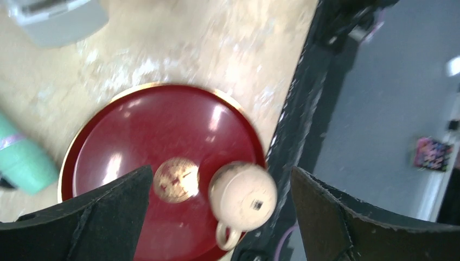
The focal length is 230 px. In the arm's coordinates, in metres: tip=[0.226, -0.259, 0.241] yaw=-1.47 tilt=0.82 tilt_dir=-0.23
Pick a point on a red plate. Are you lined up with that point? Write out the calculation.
Red plate: pixel (178, 126)
Going straight down, the gripper lands at: (177, 137)
Gap right in the picture ≈ 0.001 m
Gap up in the picture ≈ 0.017 m
Picture right, in the arm's axes = (cos(yaw), sin(yaw)) = (cos(-1.47), sin(-1.47)) = (0.101, -0.995)
Picture up, in the arm's axes = (-sin(yaw), cos(yaw)) = (0.995, 0.101)
Move = gap right × picture right + gap up × picture up = 0.001 × (0.101, -0.995) + 0.017 × (0.995, 0.101) = (0.017, 0.001) m
Target = tip + move = (0.226, -0.259) + (0.017, 0.001) = (0.243, -0.258) m
Distance to move = √(0.017² + 0.001²) = 0.017 m
Lined up (within 0.02 m)? 0.017 < 0.02, so yes
